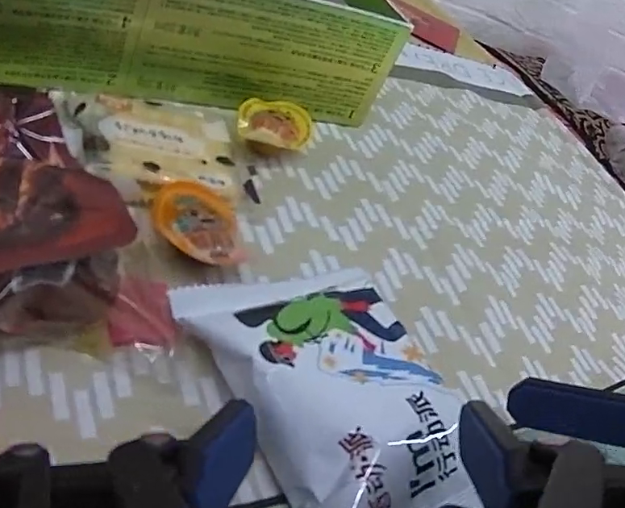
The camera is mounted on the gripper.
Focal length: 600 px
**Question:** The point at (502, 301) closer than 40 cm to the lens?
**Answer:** yes

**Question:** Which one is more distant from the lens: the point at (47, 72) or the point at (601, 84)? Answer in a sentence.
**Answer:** Measured from the camera, the farther of the point at (47, 72) and the point at (601, 84) is the point at (601, 84).

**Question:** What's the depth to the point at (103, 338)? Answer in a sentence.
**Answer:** Relative to the camera, the point at (103, 338) sits at a depth of 18.4 cm.

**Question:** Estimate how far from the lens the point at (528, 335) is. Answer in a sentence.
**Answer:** Looking through the camera, the point at (528, 335) is about 26.8 cm away.

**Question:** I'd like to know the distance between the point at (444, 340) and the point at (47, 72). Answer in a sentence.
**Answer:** Measured point to point, the point at (444, 340) and the point at (47, 72) are 21.7 cm apart.

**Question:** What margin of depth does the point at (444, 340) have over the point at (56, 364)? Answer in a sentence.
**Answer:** The front-to-back separation from the point at (56, 364) back to the point at (444, 340) is 7.3 cm.

